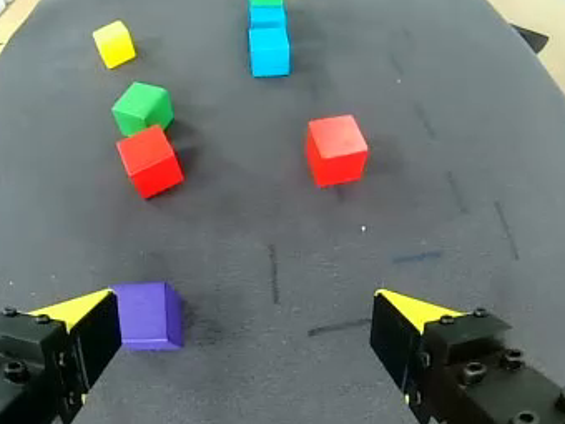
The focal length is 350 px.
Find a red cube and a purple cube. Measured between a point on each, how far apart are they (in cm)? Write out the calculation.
Red cube: at (338, 152), depth ≈ 19.9 cm
Purple cube: at (150, 305), depth ≈ 15.1 cm
Offset in the image plane ≈ 12.2 cm
Depth offset = 19.9 − 15.1 = 4.8 cm
Distance = √(offset in the image plane² + depth offset²) = √(12.2² + 4.8²) = 13.1 cm
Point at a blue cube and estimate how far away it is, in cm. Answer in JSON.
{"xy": [268, 42], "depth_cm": 26.5}
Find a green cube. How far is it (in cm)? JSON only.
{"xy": [142, 108], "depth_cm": 22.8}
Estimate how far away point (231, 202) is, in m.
0.22
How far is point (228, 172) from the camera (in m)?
0.23
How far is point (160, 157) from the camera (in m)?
0.20
